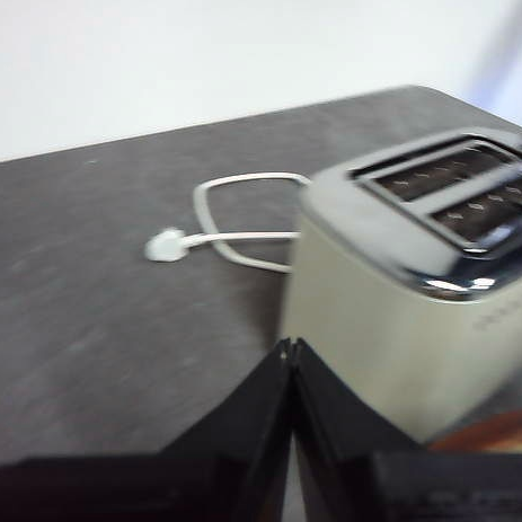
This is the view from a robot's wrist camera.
remaining end effector advance to the toaster at [441, 286] - 15.0 centimetres.
side shift to align with the toaster at [441, 286] - Right by 8.1 centimetres.
